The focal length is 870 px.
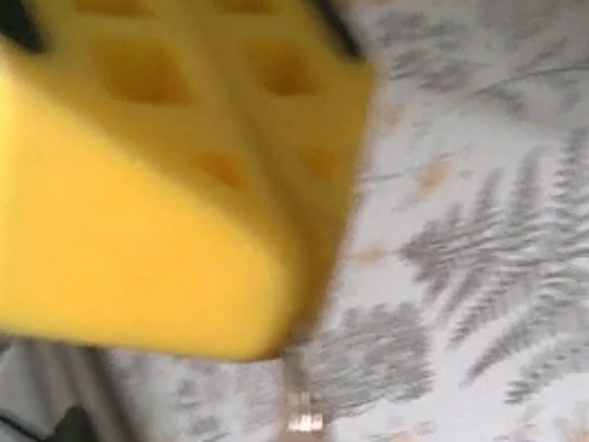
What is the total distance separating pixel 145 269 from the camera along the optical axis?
0.090 meters

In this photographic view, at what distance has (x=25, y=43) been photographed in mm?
88

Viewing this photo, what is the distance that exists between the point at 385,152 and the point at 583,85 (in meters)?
0.108

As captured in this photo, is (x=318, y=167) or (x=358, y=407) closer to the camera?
(x=318, y=167)

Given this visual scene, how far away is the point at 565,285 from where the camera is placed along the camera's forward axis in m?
0.288

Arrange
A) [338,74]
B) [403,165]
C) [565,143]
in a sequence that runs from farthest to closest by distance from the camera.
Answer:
[403,165]
[565,143]
[338,74]

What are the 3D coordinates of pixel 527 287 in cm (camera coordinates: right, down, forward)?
(8.1, 2.3, 30.1)

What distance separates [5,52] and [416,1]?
0.397 meters

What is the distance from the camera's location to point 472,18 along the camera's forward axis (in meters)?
0.412

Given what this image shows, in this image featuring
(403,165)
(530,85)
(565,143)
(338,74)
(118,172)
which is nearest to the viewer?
(118,172)

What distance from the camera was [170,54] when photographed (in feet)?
0.322

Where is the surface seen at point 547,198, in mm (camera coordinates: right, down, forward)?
(91, -8, 315)

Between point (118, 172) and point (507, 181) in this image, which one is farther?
point (507, 181)

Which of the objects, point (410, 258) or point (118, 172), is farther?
point (410, 258)

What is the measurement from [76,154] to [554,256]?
0.239 meters

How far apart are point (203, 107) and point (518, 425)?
21.2 centimetres

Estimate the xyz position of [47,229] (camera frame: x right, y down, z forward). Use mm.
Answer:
(-26, 1, 91)

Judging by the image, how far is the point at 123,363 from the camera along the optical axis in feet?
1.748

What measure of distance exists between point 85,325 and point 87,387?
0.484 m

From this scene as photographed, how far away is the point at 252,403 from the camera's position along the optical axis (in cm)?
39.9

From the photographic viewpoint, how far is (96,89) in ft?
0.292

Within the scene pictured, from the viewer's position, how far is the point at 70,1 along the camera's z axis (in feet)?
0.320

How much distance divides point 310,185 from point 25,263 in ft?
0.104
